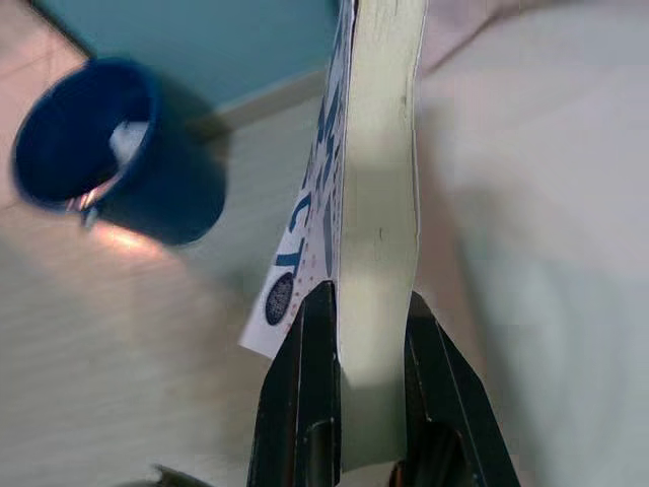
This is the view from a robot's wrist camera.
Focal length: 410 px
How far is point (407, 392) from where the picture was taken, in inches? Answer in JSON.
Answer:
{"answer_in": 2.8}
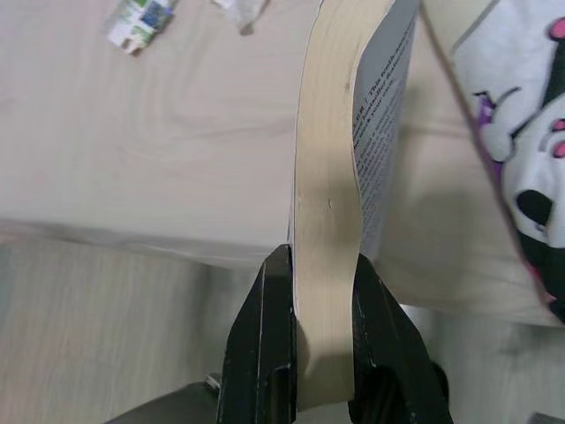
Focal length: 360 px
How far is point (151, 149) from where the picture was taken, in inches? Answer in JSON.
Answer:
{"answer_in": 13.1}
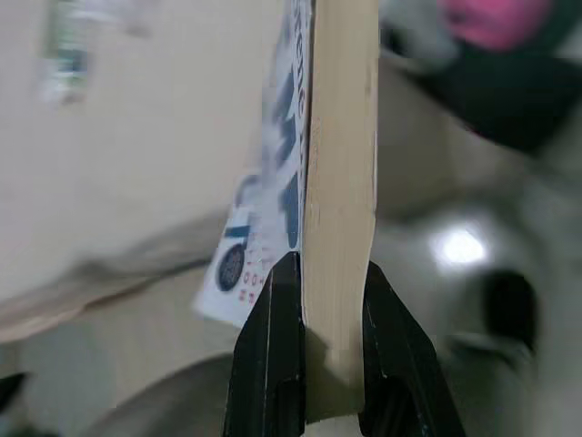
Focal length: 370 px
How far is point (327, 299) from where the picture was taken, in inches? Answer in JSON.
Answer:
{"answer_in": 2.9}
